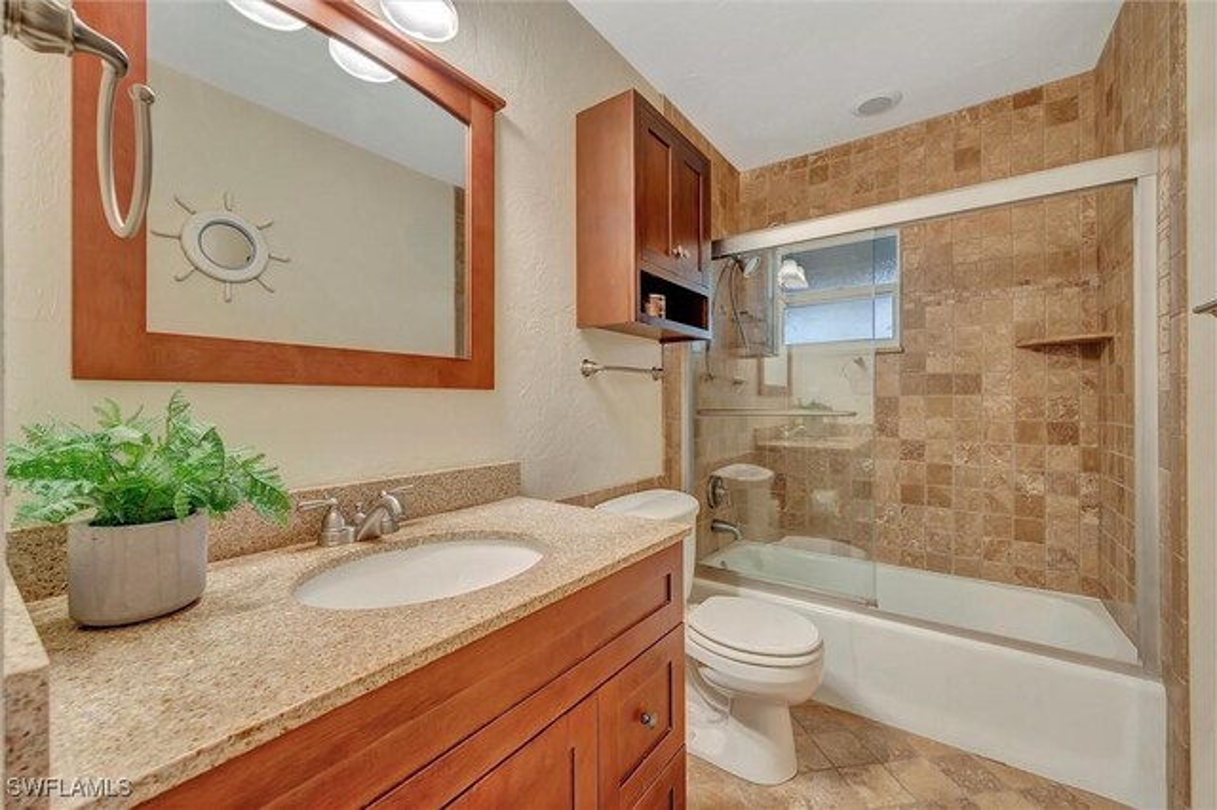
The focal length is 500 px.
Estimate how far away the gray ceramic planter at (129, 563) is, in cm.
61.1
